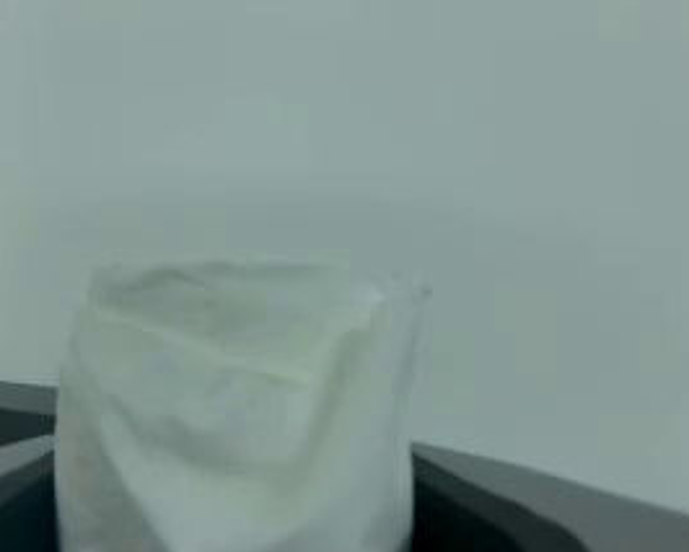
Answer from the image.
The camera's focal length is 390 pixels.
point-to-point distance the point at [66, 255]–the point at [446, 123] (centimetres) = 31
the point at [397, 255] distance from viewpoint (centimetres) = 29
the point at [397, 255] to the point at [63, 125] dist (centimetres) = 28
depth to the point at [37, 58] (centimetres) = 24
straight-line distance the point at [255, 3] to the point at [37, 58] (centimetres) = 20
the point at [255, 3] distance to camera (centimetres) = 28
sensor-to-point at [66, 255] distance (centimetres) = 23
